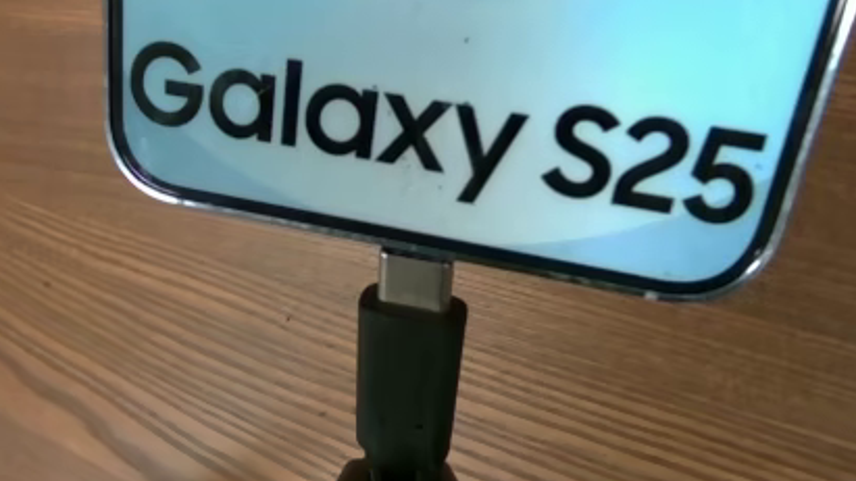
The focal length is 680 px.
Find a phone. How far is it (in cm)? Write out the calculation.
Pixel: (486, 67)
Endpoints: (109, 84), (829, 84)
Size in pixels = 829 - 109 = 720 px
Actual size ~ 6.8 cm
Depth = focal length * actual size / size in pixels = 680 * 6.8 / 720 = 6.4 cm
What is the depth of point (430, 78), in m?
0.06
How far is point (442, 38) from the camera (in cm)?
6.2
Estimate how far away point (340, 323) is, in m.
0.35
